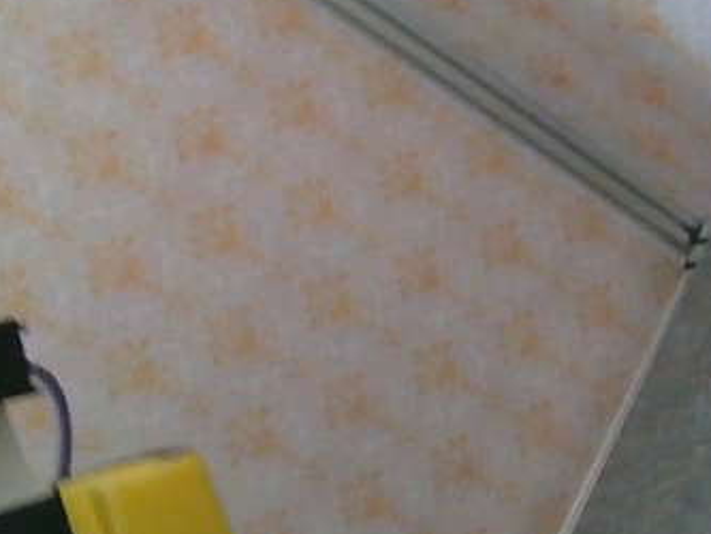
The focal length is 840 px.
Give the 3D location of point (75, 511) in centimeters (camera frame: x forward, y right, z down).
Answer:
(18.7, -6.2, 5.4)

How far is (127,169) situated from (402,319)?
288 mm

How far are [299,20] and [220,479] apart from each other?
436 mm

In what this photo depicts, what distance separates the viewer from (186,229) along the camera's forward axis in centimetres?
77.0

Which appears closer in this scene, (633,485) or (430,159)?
(633,485)

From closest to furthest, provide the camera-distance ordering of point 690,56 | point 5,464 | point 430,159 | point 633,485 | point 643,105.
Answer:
point 5,464 → point 690,56 → point 633,485 → point 643,105 → point 430,159

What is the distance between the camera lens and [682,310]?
0.76 m

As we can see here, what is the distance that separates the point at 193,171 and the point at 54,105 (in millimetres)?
131

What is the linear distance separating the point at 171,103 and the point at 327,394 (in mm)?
303

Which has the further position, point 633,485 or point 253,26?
point 253,26

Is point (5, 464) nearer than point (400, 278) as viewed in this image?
Yes

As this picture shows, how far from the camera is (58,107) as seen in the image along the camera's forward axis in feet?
2.47

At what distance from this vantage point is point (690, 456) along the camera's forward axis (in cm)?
63.7

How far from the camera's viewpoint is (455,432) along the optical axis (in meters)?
0.81

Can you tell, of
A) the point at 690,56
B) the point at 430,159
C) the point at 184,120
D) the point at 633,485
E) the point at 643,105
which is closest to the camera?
the point at 690,56

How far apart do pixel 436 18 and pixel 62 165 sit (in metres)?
0.36

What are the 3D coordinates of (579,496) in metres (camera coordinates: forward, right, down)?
(0.751, 0.207, 0.211)

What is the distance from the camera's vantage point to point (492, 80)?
821 millimetres

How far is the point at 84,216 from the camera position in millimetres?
750

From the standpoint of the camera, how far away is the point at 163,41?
2.554 ft

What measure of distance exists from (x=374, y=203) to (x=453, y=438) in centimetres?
24.2

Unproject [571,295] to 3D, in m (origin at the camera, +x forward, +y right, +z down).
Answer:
(0.850, 0.223, 0.030)

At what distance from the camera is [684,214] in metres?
0.86
